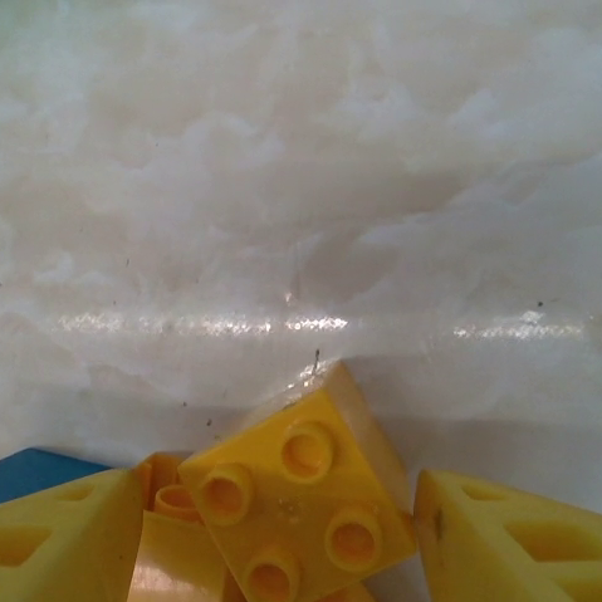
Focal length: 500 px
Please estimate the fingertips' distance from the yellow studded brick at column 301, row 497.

The distance from the fingertips to the yellow studded brick at column 301, row 497 is 0.2 in.

